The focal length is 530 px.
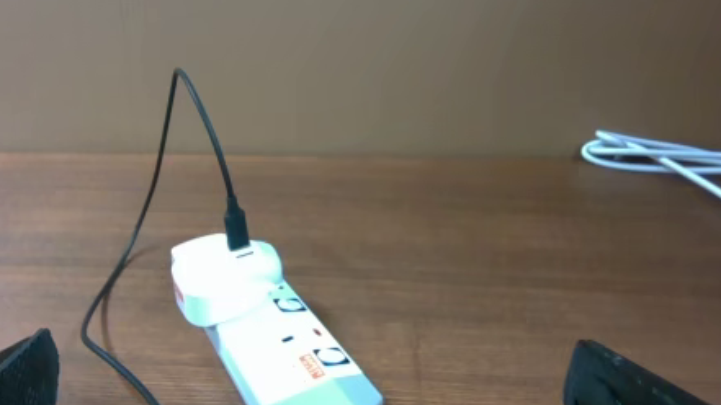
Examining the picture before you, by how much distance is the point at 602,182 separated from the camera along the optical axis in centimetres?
60.3

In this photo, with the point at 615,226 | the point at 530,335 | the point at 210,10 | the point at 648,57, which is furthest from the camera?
the point at 648,57

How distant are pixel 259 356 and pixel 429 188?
1.015 ft

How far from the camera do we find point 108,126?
0.614 meters

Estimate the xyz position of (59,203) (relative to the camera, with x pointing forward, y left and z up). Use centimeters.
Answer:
(51.1, 30.5, -0.1)

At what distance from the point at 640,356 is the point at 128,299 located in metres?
0.360

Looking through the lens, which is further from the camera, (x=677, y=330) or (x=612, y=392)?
(x=677, y=330)

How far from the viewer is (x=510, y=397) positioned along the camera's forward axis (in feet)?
1.099

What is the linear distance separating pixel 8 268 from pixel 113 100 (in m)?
0.255

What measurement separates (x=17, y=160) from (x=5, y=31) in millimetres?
149

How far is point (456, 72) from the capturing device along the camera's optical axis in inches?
24.00

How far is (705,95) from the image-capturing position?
25.21 inches

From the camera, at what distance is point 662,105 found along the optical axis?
644mm

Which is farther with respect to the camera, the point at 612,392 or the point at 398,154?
the point at 398,154

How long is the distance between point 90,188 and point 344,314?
12.94 inches

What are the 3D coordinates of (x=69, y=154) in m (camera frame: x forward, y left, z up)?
(0.616, 0.356, 0.059)

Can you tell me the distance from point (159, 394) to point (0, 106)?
1.552 feet

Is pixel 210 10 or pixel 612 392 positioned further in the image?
pixel 210 10

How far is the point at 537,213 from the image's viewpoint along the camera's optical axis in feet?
1.763

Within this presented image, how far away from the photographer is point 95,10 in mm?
547

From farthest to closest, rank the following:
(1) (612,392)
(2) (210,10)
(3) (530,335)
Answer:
(2) (210,10), (3) (530,335), (1) (612,392)

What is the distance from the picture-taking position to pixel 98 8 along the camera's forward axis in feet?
1.791

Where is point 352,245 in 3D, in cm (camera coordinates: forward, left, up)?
(47.2, 0.8, -3.7)
